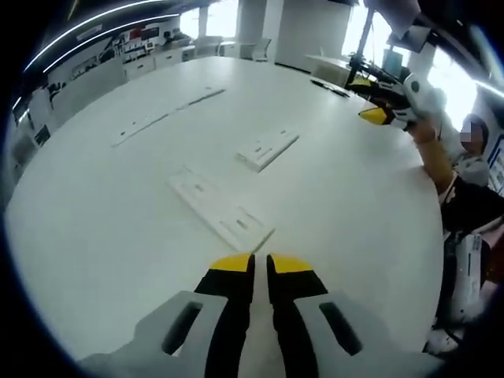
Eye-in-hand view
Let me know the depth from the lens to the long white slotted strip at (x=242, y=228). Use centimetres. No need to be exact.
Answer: 15 centimetres
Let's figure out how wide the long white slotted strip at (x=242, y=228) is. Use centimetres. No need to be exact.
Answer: 3 centimetres
